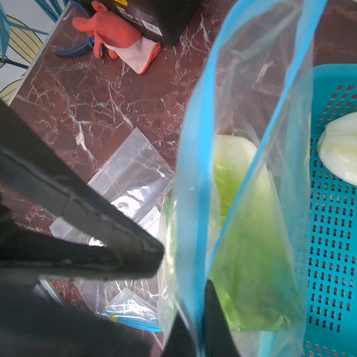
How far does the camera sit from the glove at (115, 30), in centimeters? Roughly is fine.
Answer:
It's about 39 cm away.
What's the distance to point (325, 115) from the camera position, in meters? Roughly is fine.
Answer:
It's 0.26 m away.
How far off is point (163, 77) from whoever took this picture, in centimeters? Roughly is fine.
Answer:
Looks like 39 cm.
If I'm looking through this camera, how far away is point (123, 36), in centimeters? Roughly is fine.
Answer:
It's 39 cm away.
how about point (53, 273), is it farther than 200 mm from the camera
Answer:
Nope.
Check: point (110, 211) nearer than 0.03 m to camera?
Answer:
Nope.
